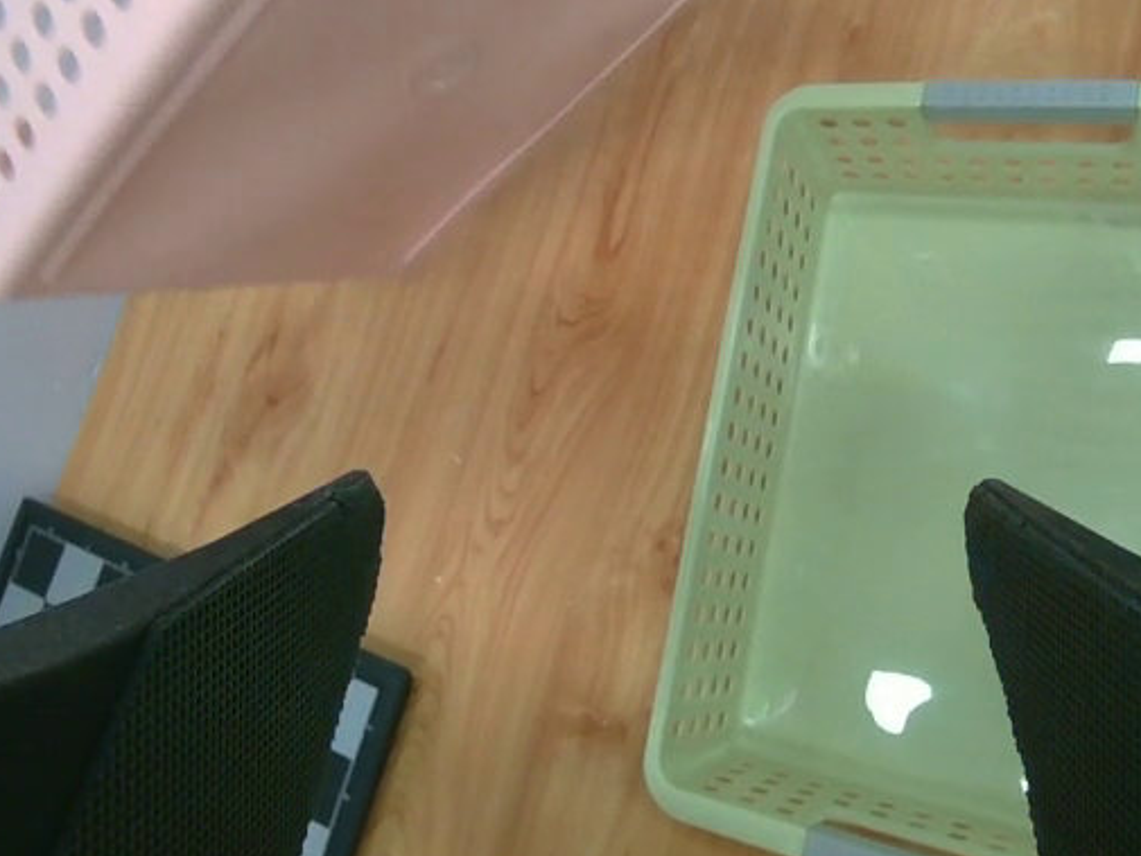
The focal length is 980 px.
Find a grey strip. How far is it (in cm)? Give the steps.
Location: (959, 100)
Edge pixels: (925, 102), (1137, 102)
Apparent size = 1137 - 925 = 212 px
Physical size ~ 7.7 cm
Depth = focal length * physical size / apparent size = 980 * 7.7 / 212 = 35.6 cm
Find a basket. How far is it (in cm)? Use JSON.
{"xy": [1033, 285], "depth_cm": 43.6}
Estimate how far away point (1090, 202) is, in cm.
43.4
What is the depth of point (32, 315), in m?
0.602
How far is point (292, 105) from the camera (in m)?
0.312
